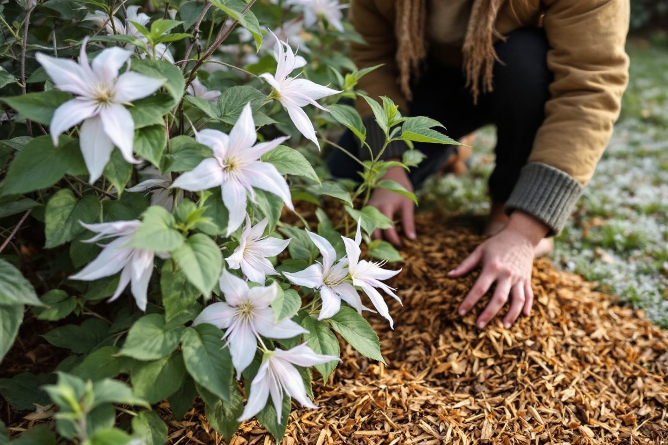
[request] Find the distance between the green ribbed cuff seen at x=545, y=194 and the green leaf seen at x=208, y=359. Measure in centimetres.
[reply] Approximately 57.8 cm.
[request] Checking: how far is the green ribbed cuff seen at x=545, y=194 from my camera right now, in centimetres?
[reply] Roughly 112.5 cm from the viewpoint.
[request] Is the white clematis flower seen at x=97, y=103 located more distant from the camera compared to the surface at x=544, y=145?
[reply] no
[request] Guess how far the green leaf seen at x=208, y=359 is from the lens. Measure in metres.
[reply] 0.797 m.
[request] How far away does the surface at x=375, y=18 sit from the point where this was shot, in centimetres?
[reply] 134.8 cm.
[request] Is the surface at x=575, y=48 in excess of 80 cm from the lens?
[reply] yes
